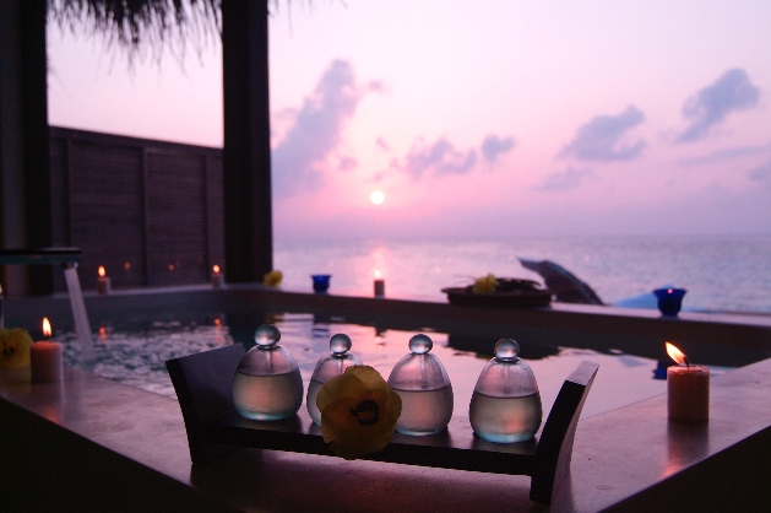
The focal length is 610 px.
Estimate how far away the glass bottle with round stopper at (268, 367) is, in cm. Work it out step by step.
Edge pixels: (268, 324), (268, 421)
Physical size ≈ 15.1 cm
Apparent size = 421 - 324 = 97 px
Distance = focal length * physical size / apparent size = 610 * 15.1 / 97 = 95.0 cm
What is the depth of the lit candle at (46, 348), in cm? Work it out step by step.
Edge pixels: (45, 317), (47, 383)
Physical size ≈ 18.7 cm
Apparent size = sqrt((47 - 45)^2 + (383 - 317)^2) = 66 px
Distance = focal length * physical size / apparent size = 610 * 18.7 / 66 = 172.8 cm
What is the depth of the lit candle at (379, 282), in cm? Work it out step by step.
Edge pixels: (378, 270), (378, 298)
Physical size ≈ 18.8 cm
Apparent size = 298 - 270 = 28 px
Distance = focal length * physical size / apparent size = 610 * 18.8 / 28 = 409.6 cm
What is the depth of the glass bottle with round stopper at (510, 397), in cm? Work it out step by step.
Edge pixels: (505, 338), (505, 443)
Physical size ≈ 14.5 cm
Apparent size = 443 - 338 = 105 px
Distance = focal length * physical size / apparent size = 610 * 14.5 / 105 = 84.2 cm
